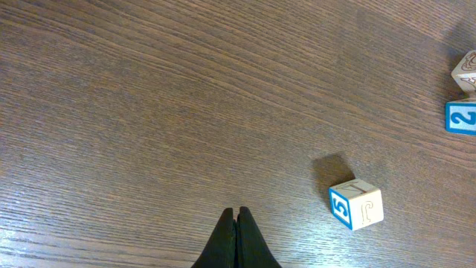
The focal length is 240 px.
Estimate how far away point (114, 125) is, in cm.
18.1
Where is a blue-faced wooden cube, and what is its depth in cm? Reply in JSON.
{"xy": [462, 108], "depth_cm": 22.3}
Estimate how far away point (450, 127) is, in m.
0.236
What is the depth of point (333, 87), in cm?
21.2
